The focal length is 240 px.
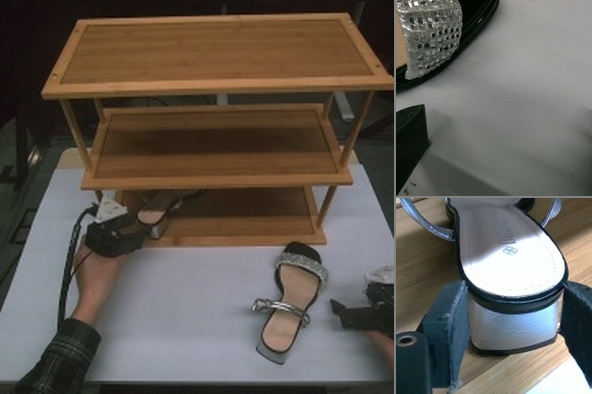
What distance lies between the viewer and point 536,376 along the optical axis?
0.455 feet

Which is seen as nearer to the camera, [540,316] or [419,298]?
[540,316]

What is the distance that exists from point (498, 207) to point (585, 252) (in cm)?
8.3

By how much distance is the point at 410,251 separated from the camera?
200 mm

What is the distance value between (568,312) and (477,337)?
0.155 ft

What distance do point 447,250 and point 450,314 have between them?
0.444 feet

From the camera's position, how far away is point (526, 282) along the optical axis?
10.2cm

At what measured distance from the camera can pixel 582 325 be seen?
8.4 cm

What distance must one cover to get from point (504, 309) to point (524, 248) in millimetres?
50

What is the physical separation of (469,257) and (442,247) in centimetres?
8.6

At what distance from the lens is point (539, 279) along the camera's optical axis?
10.5 cm

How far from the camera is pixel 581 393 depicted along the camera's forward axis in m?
0.14

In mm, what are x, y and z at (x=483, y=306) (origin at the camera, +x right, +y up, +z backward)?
(-4, -4, -100)

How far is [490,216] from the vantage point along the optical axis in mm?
170

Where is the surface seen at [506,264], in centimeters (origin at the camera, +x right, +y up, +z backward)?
(0.6, 1.6, -11.7)

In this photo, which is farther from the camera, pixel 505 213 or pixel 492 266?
pixel 505 213

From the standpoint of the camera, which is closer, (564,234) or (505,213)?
(505,213)

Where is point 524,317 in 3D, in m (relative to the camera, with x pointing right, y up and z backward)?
(0.012, -0.009, -0.099)

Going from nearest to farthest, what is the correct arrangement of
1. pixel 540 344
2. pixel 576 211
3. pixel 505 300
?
pixel 505 300 → pixel 540 344 → pixel 576 211

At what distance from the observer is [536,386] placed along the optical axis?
0.14 meters

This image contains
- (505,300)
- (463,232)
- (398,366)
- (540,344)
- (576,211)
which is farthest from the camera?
(576,211)

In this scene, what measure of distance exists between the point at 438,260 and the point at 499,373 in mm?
104

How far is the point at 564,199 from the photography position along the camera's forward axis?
249mm
